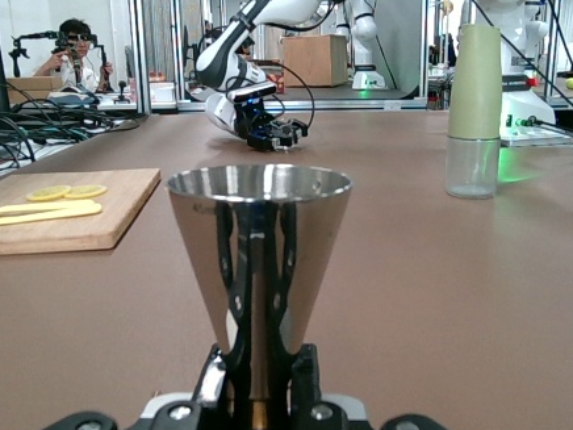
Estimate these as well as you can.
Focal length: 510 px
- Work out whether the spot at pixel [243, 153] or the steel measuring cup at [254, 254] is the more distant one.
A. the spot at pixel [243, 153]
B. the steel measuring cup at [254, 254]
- A
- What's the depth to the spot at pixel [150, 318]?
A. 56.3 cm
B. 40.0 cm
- B
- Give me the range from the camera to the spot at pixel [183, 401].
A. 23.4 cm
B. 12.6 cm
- B
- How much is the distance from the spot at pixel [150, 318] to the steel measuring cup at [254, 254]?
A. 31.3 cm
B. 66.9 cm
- A
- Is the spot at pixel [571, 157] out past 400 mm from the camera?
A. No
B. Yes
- B
